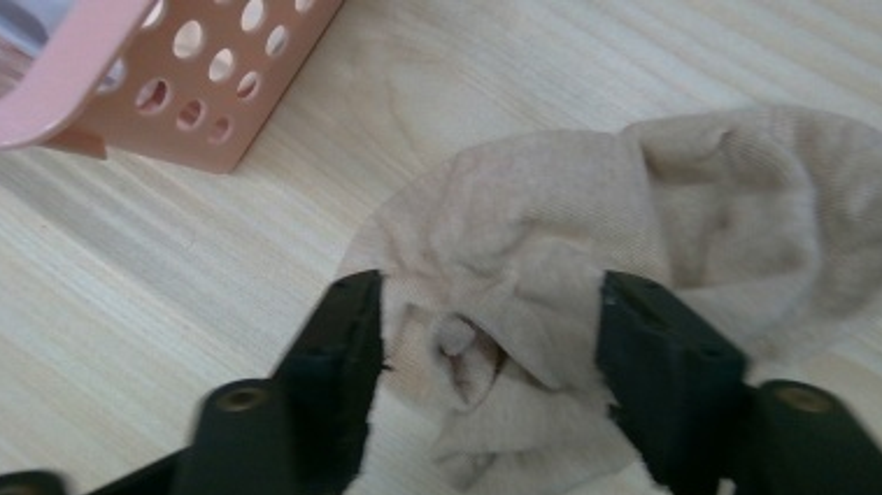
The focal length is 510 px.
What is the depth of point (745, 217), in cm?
14.2
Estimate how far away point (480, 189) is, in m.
0.154
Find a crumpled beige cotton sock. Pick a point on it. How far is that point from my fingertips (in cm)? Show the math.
Where the fingertips would meet: at (488, 308), depth ≈ 11.2 cm
Crumpled beige cotton sock: at (641, 254), depth ≈ 14.5 cm
Ahead = object depth − fingertip depth = 14.5 − 11.2 = 3.3 cm
Right of the fingertips ≈ 4.6 cm
Down from the fingertips ≈ -1.3 cm
Distance = √(ahead² + right² + down²) = √(3.3² + 4.6² + (-1.3)²) = 5.8 cm
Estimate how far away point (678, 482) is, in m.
0.074
